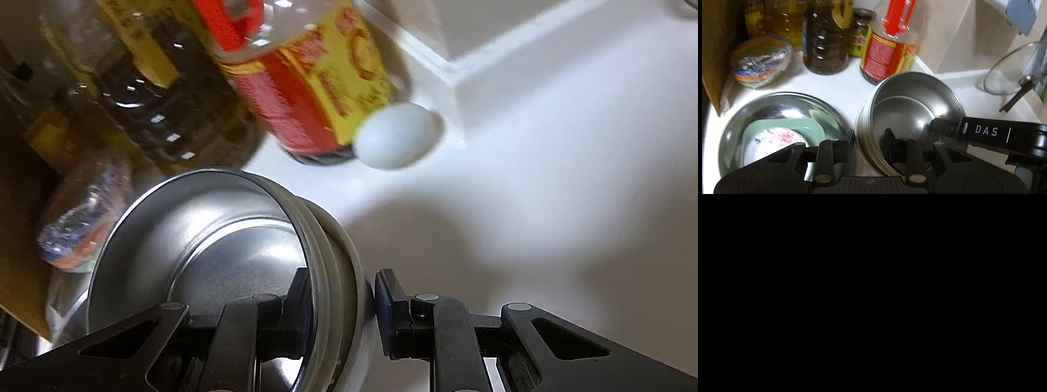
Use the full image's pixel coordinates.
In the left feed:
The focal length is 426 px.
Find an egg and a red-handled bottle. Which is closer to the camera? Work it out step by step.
Egg: pixel (398, 135), depth: about 30.1 cm
Red-handled bottle: pixel (277, 13), depth: about 26.2 cm
Compare the depths: 26.2 < 30.1
Closer to the camera: red-handled bottle
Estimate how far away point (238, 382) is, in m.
0.06
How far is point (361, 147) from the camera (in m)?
0.31
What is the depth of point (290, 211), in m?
0.13
